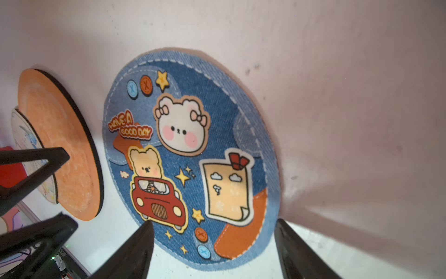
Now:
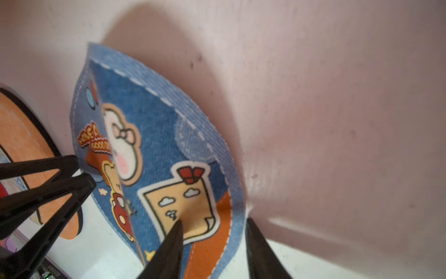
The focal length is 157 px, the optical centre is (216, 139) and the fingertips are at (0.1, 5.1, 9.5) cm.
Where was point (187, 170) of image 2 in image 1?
[236, 156]
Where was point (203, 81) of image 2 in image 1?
[257, 86]
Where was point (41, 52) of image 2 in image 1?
[93, 43]
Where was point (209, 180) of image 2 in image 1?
[251, 172]
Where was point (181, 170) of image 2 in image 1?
[232, 155]
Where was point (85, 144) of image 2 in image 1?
[115, 129]
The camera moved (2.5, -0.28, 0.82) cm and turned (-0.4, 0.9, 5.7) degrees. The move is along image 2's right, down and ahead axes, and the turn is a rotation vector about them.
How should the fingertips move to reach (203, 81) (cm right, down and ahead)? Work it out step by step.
In image 1: (257, 86)
Lens distortion: small
With the camera's turn undone = (257, 86) rotated by (0.4, -0.9, -5.7) degrees = (249, 81)
Shift in x = 249 - 203 = 46 px
Pixels from centre = 249 - 216 = 33 px
Depth = (focal length * move right - pixels from centre * move ahead) / shift = (157 * 2.5 - 33 * 0.82) / 46 = (392.5 - 27.06) / 46 = 365.44 / 46 = 7.9 cm
Right of the camera ~ -0.7 cm
Down from the camera ~ -2.7 cm
From the fingertips = (right, down, depth) - fingertips = (-0.7, -2.7, 7.9) - (0.1, 5.1, 9.5) = (-0.8, -7.8, -1.6) cm
Between the fingers? no
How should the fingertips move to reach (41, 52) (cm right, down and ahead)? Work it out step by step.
In image 1: (93, 43)
Lens distortion: small
With the camera's turn undone = (93, 43) rotated by (0.4, -0.9, -5.7) degrees = (79, 53)
Shift in x = 79 - 41 = 38 px
Pixels from centre = 79 - 216 = -137 px
Depth = (focal length * move right - pixels from centre * move ahead) / shift = (157 * 2.5 - (-137) * 0.82) / 38 = (392.5 - (-112.34)) / 38 = 504.84 / 38 = 13.3 cm
Right of the camera ~ -15.0 cm
Down from the camera ~ -6.9 cm
From the fingertips = (right, down, depth) - fingertips = (-15.0, -6.9, 13.3) - (0.1, 5.1, 9.5) = (-15.1, -12.0, 3.8) cm
Between the fingers? no
